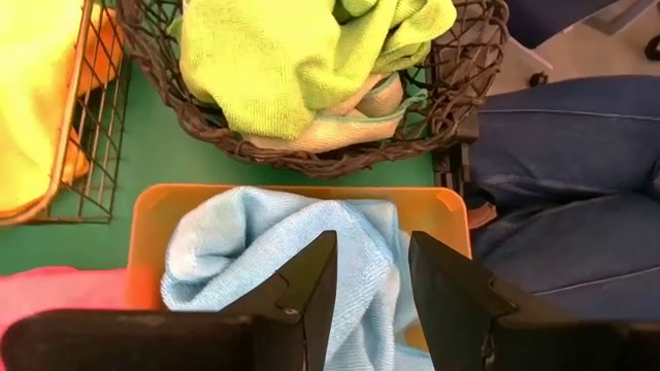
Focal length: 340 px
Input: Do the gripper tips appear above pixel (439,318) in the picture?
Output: yes
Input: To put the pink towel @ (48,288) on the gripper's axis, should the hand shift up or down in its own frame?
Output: down
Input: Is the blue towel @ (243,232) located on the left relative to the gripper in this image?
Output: yes
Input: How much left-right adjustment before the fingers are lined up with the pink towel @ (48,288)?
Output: left by 22.4cm
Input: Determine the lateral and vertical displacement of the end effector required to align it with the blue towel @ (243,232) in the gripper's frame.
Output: left by 6.8cm, then down by 4.5cm
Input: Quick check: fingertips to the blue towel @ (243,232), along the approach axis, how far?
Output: approximately 9.8cm
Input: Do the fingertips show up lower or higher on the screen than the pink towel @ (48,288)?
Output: higher
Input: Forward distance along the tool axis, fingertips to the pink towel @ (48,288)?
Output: approximately 11.1cm
